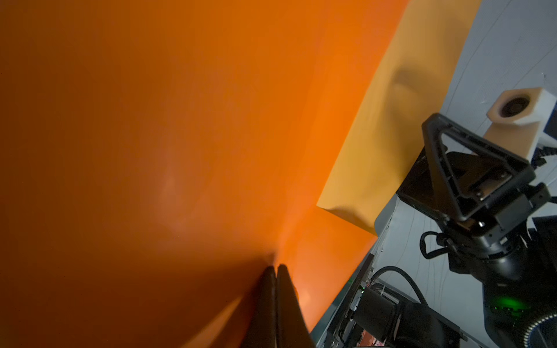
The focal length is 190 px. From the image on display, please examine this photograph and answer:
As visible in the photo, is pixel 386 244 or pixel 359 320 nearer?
pixel 359 320

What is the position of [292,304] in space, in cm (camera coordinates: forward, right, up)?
(6.8, 0.6, -4.5)

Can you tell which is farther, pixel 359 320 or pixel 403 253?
pixel 403 253

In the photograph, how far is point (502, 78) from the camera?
1.200 ft

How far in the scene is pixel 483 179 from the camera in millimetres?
162

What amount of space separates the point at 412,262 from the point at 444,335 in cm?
31.8

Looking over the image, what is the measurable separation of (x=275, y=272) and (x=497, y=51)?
0.552m

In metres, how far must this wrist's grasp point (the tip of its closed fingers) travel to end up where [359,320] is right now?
0.358

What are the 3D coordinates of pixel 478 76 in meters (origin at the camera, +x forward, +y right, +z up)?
(0.384, 0.402, 0.169)

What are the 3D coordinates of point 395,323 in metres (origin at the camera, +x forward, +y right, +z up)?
(0.329, 0.204, -0.246)

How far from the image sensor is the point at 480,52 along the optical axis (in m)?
0.373

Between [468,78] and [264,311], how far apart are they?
0.556m

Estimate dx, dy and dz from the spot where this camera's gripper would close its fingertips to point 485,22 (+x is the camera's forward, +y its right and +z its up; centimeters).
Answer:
(26.5, 38.9, 30.2)

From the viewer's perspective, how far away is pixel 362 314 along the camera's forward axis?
1.140ft

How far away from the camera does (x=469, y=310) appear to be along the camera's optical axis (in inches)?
20.11

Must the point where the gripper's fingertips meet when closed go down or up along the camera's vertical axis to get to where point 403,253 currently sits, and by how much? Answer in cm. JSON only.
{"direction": "down", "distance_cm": 19.1}

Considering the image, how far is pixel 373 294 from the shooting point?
0.367 meters

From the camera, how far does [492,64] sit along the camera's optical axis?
368mm

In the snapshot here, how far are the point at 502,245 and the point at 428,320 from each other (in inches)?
9.24

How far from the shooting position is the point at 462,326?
530 mm

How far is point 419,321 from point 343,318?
0.118 meters

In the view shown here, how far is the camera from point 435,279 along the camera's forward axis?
546 mm
